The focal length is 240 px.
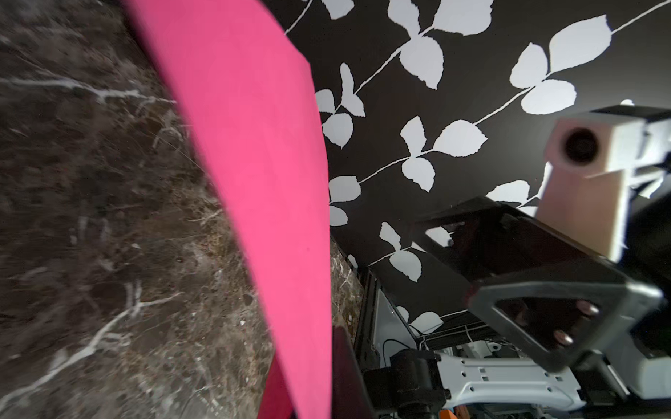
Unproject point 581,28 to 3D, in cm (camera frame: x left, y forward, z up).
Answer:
(-43.9, 44.0, 30.3)

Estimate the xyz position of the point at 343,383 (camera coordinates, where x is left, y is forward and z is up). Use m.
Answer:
(-0.002, 0.069, -0.044)

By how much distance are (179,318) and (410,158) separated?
1.755 feet

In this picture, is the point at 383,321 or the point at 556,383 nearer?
the point at 556,383

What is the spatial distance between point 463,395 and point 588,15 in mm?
629

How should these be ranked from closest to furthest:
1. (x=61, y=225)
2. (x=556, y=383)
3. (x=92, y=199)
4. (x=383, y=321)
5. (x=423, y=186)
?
(x=61, y=225) → (x=92, y=199) → (x=556, y=383) → (x=423, y=186) → (x=383, y=321)

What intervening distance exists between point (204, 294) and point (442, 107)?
55.9cm

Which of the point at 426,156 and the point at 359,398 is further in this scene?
the point at 426,156

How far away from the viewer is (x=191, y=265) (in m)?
0.31

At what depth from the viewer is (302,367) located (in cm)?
6.4

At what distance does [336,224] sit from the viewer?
718mm

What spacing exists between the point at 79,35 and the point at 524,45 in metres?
0.72

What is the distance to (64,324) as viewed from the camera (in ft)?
0.65

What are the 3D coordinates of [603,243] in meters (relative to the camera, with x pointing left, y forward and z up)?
(-0.147, 0.140, -0.017)

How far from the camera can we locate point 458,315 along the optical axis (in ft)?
2.45

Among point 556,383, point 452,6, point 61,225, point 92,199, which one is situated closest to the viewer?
point 61,225

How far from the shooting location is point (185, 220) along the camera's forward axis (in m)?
0.32

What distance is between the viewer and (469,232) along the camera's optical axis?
0.19 meters

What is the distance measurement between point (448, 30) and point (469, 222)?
475mm

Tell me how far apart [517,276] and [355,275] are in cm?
55.2

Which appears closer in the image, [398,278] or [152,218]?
[152,218]

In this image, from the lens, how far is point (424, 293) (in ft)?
2.44

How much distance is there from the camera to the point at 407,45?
1.673 feet
